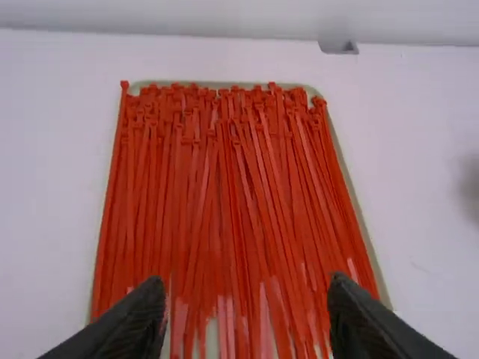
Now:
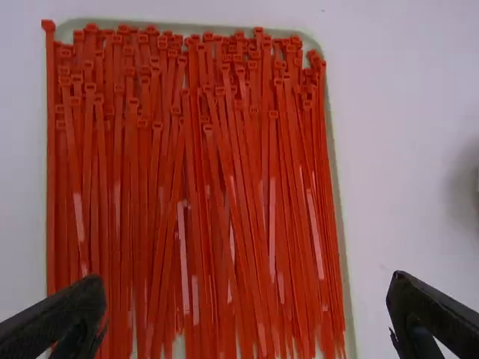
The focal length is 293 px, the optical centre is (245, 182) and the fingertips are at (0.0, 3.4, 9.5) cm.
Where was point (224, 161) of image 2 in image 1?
[251, 167]
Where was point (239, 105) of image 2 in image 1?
[261, 127]
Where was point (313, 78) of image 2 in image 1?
[318, 111]
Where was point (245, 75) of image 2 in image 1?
[264, 109]
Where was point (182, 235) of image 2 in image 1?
[216, 227]
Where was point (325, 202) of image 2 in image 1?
[342, 201]
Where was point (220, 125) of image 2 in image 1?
[246, 142]
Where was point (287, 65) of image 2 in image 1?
[296, 103]
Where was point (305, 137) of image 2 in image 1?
[317, 151]
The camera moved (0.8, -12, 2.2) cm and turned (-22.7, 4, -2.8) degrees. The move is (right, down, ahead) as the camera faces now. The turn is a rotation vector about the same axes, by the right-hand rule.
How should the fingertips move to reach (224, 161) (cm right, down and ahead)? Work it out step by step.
Same point in image 1: (251, 167)
Lens distortion: small
Without the rotation = (251, 167) rotated by (22.7, -4, 2.8) degrees = (234, 41)
Disparity in y = 41 - 161 = -120 px
Pixels from centre = 41 - 182 = -141 px
Depth = (focal length * move down - pixels from centre * move ahead) / disparity = (293 * (-12) - (-141) * 2.2) / (-120) = (-3516 - (-310.2)) / (-120) = -3205.8 / (-120) = 26.7 cm
Right of the camera = (x - centre x) * depth / focal length = (224 - 245) * 26.7 / 293 = -1.9 cm
Down from the camera = (y - centre y) * depth / focal length = (161 - 182) * 26.7 / 293 = -1.9 cm
From the fingertips = (right, down, depth) - fingertips = (-1.9, -1.9, 26.7) - (0.0, 3.4, 9.5) = (-1.9, -5.3, 17.2) cm
Is that point where the fingertips would close? no
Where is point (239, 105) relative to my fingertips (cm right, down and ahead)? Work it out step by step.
Same point in image 1: (261, 127)
Lens distortion: small
Without the rotation = (261, 127) rotated by (22.7, -4, 2.8) degrees = (248, -10)
Disparity in y = -10 - 105 = -115 px
Pixels from centre = -10 - 182 = -192 px
Depth = (focal length * move down - pixels from centre * move ahead) / disparity = (293 * (-12) - (-192) * 2.2) / (-115) = (-3516 - (-422.4)) / (-115) = -3093.6 / (-115) = 26.9 cm
Right of the camera = (x - centre x) * depth / focal length = (239 - 245) * 26.9 / 293 = -0.6 cm
Down from the camera = (y - centre y) * depth / focal length = (105 - 182) * 26.9 / 293 = -7.1 cm
From the fingertips = (right, down, depth) - fingertips = (-0.6, -7.1, 26.9) - (0.0, 3.4, 9.5) = (-0.6, -10.5, 17.4) cm
Is that point where the fingertips would close? no
